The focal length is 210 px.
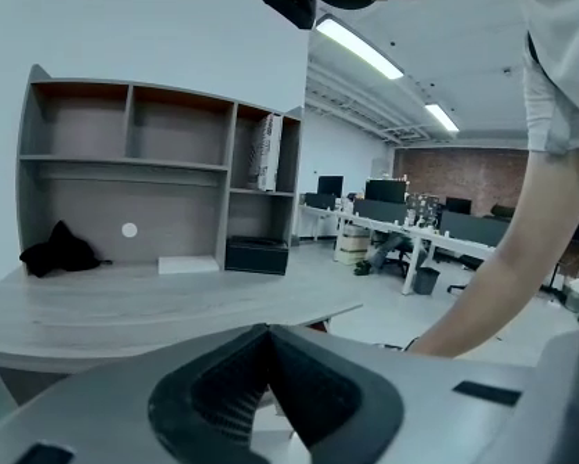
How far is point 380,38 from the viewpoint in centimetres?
182.0

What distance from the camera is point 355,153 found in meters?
4.87

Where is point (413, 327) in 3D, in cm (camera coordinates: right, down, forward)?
(125.2, 96.2, 188.8)

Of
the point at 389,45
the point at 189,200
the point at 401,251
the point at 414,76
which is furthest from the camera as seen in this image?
the point at 401,251

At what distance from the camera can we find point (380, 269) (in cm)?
346.7

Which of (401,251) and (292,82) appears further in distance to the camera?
(401,251)

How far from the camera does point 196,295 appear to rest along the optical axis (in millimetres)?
507

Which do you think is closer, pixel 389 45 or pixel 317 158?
pixel 389 45

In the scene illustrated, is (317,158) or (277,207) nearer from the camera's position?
(277,207)

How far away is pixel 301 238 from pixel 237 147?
12.978ft

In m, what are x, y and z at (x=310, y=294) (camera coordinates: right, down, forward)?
(0.067, 0.189, 0.626)

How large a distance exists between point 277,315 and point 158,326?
275 millimetres

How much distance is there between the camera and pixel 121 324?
333 millimetres

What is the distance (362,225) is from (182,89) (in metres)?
3.08

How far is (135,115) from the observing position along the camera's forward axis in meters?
0.49

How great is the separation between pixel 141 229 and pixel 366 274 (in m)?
3.13

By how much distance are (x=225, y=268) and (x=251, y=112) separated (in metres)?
0.55

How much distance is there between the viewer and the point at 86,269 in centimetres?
47.0

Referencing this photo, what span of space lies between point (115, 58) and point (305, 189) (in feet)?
13.35

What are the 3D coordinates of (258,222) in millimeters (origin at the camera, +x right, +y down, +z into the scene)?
(-128, -40, 853)

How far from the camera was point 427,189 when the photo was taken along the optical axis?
15.553ft

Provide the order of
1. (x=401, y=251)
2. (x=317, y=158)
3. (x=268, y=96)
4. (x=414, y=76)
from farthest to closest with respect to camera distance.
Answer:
(x=317, y=158) → (x=401, y=251) → (x=414, y=76) → (x=268, y=96)

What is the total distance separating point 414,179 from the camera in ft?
16.26
